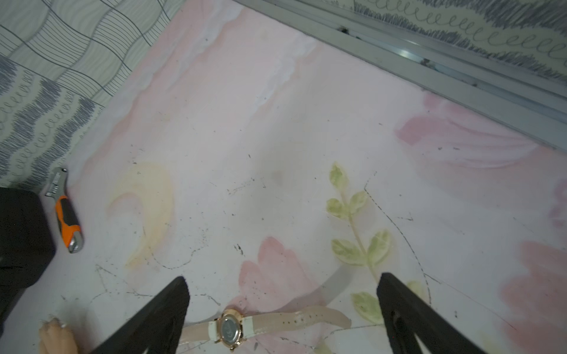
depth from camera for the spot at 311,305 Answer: Around 18.4 cm.
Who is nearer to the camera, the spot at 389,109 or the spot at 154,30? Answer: The spot at 389,109.
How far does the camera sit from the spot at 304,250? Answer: Around 19.9 cm.
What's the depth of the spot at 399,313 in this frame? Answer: Around 8.0 cm.
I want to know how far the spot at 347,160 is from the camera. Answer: Around 20.6 cm.
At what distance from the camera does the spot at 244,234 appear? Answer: Around 22.7 cm.
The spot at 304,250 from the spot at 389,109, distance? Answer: Around 16.0 cm.
